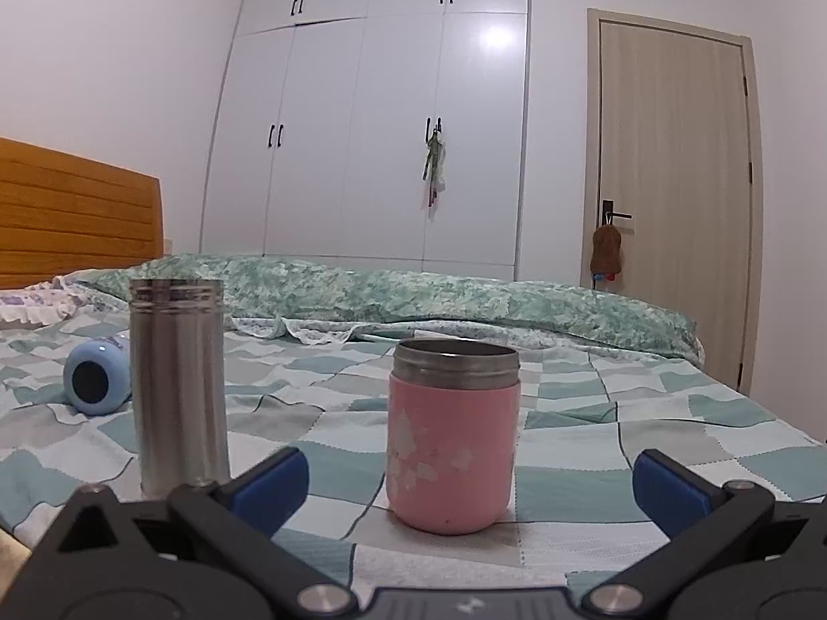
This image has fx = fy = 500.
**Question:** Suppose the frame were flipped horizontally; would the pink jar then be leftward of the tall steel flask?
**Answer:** yes

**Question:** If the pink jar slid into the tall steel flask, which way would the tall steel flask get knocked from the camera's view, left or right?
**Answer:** left

